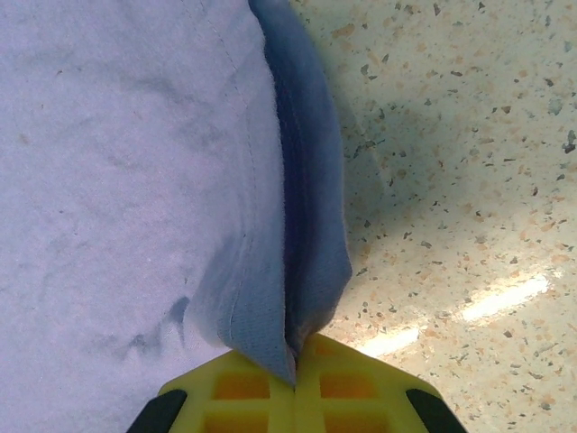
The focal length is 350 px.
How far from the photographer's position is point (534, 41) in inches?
3.96

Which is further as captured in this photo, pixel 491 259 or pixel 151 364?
pixel 151 364

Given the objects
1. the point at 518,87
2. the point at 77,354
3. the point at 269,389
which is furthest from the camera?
the point at 77,354

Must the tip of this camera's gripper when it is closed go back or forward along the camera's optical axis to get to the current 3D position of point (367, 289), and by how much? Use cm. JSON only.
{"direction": "forward", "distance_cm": 3.7}

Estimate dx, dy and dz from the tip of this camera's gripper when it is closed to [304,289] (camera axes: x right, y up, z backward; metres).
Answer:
(0.003, 0.015, -0.006)

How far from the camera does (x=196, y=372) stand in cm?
7.0

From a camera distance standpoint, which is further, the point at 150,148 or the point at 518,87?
the point at 150,148

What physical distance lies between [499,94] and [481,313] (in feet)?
0.233

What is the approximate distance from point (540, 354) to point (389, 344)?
0.159 ft

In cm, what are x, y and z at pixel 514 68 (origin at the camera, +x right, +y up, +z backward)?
(6.6, 4.5, -10.3)

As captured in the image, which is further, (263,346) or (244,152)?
(244,152)

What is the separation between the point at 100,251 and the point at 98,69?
0.082m

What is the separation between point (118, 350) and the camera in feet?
0.583

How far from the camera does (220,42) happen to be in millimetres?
129

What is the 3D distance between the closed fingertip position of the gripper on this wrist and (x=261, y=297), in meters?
0.020

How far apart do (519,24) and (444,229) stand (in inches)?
2.50

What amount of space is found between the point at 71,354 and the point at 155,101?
144mm

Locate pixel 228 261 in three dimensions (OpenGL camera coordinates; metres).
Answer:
(-0.025, -0.017, -0.144)

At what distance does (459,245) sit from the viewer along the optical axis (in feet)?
0.386

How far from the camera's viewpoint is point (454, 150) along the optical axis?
0.369 ft

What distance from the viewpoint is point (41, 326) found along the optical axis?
192 mm

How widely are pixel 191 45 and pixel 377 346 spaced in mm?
135

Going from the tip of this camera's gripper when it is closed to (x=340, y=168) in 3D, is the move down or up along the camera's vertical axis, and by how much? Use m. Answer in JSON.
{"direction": "up", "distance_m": 0.052}

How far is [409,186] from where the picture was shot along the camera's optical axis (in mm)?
119

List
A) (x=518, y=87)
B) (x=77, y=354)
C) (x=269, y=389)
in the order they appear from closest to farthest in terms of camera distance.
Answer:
(x=269, y=389) < (x=518, y=87) < (x=77, y=354)

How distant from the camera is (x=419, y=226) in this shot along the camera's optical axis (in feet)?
0.395

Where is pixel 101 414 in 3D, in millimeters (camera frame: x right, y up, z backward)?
(-103, -107, -192)
